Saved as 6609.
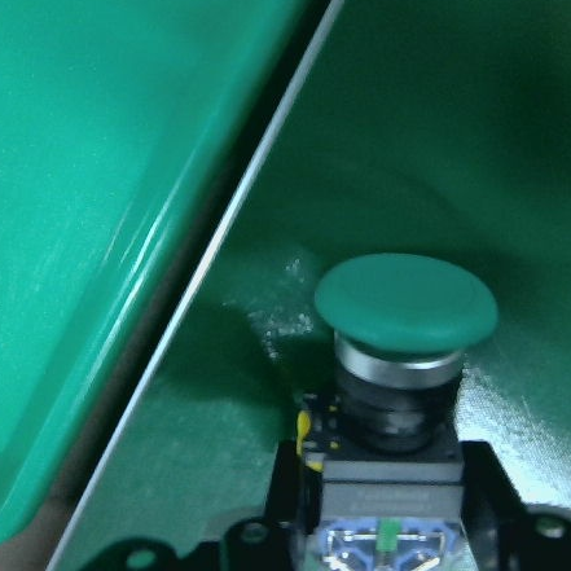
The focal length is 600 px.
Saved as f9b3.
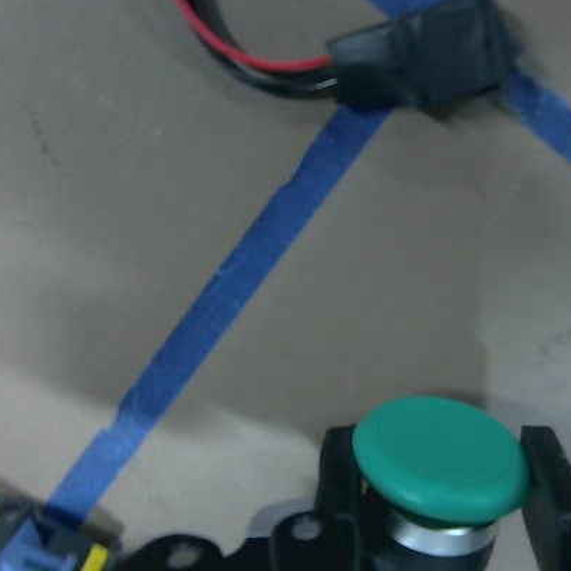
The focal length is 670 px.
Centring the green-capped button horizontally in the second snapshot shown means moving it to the left.
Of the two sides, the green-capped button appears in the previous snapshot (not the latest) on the right.
